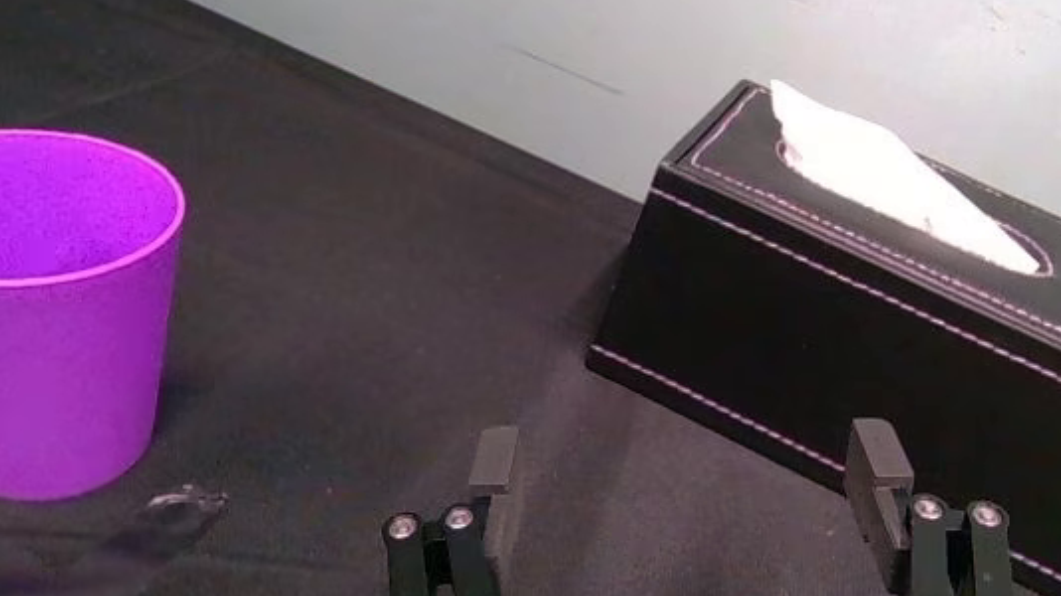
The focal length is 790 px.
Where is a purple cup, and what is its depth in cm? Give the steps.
Position in the image: (86, 211)
Edges: (88, 138), (88, 489)
Apparent size = 489 - 138 = 351 px
Actual size ~ 9.3 cm
Distance from the camera = focal length * actual size / apparent size = 790 * 9.3 / 351 = 20.9 cm
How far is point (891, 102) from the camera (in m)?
0.614
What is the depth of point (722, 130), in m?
0.304
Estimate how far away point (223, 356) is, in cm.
26.2
